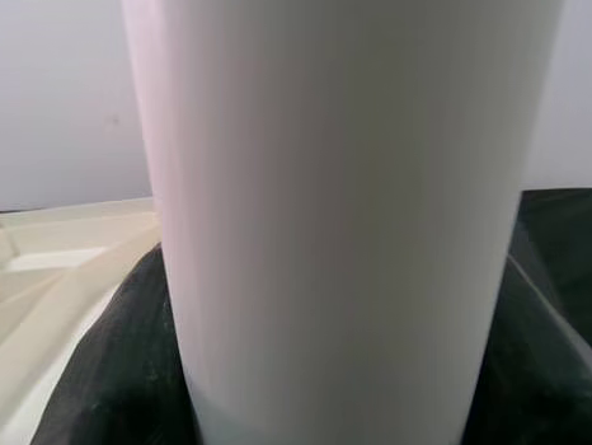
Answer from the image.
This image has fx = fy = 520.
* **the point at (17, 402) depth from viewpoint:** 32.2 centimetres
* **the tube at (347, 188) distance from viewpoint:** 5.4 centimetres
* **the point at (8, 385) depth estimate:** 33.3 centimetres
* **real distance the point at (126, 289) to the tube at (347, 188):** 3.5 centimetres
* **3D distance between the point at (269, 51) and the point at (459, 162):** 2.3 centimetres
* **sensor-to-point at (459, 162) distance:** 5.5 centimetres
